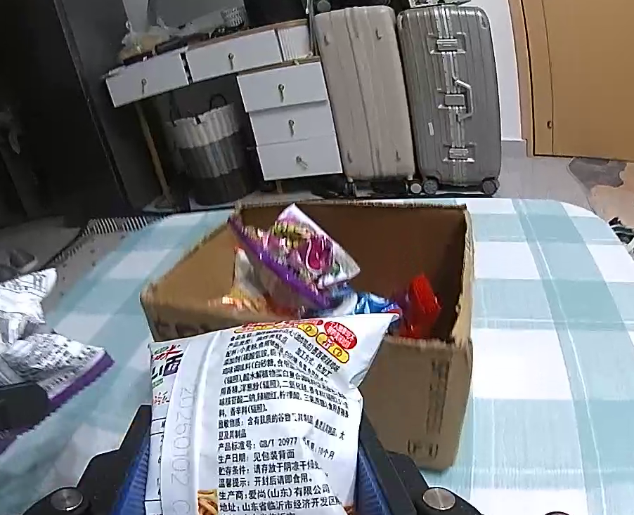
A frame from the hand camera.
Prompt: Can you tell how far the spot at pixel (402, 273) is from the camera?
Response: 35.1 cm.

Prompt: Which is closer: the spot at pixel (74, 183), the spot at pixel (415, 191)?
Response: The spot at pixel (415, 191).

Prompt: How far off is the white snack bag at (259, 431) from whoever took this picture? If something is missing from the image, reply absent.
Response: 8.4 cm.

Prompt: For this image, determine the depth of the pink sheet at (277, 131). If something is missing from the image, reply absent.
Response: absent

Prompt: Locate an open cardboard box with one point. If something is missing from the image, reply absent.
Response: (428, 388)

